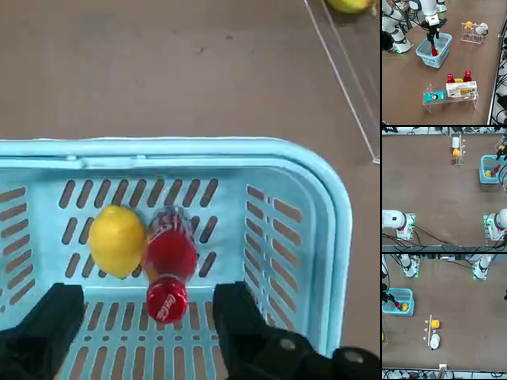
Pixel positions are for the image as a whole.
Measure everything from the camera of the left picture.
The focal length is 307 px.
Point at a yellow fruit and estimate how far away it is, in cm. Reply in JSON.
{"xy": [118, 240], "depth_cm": 33.1}
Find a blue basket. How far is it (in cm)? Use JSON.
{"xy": [326, 198], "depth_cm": 19.7}
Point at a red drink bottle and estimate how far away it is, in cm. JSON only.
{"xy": [169, 257], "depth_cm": 24.9}
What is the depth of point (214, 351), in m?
0.307
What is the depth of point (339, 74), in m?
0.349
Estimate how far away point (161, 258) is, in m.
0.249
